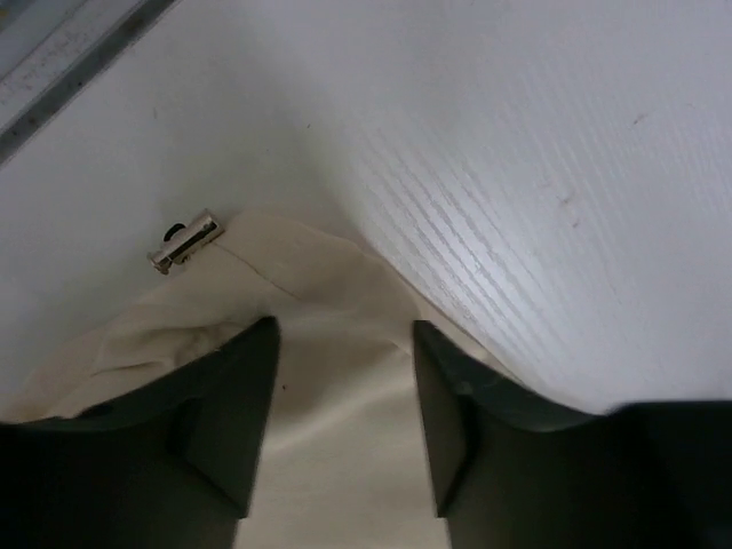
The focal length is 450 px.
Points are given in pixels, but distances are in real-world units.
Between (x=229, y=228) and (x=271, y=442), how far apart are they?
80 millimetres

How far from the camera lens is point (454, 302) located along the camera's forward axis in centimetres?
17.3

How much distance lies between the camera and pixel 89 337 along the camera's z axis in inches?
5.97

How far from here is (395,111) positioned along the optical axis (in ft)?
0.475

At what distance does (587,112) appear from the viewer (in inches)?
6.04

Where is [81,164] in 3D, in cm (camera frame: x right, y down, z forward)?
(-9.0, -3.6, 13.8)

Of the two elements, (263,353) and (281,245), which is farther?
(281,245)

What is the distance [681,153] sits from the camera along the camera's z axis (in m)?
0.164

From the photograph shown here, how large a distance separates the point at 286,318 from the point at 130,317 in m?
0.048

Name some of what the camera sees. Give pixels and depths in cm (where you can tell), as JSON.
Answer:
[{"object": "small metal cord toggle", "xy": [185, 243]}, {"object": "light beige cloth cargo trousers", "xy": [332, 297], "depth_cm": 15.3}]

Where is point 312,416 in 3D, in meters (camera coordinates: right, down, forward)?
(-0.021, 0.050, 0.163)

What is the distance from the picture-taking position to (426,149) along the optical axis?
151mm

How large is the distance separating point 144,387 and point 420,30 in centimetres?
12.5

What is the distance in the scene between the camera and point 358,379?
0.160 m

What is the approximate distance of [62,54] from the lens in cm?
12.8

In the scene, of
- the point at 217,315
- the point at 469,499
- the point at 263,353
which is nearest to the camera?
the point at 469,499

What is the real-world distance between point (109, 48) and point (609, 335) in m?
0.210

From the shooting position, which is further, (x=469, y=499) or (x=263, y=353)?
(x=263, y=353)
